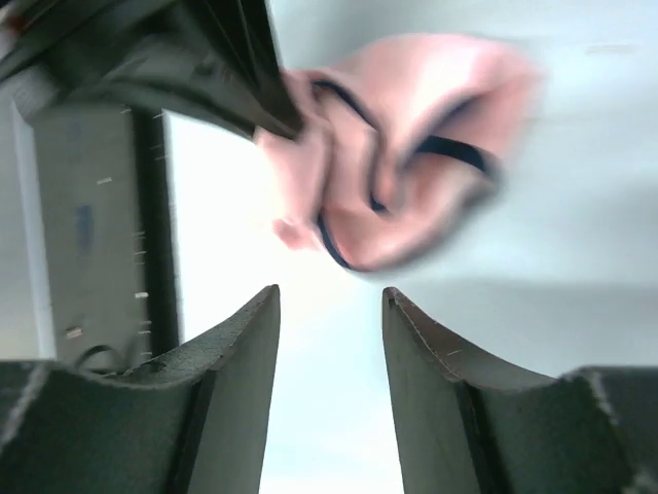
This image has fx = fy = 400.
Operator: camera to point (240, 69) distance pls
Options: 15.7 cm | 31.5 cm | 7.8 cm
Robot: 15.7 cm
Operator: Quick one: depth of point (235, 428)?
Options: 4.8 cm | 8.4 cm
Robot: 8.4 cm
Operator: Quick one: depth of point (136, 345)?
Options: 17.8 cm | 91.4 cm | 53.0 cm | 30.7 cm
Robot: 30.7 cm
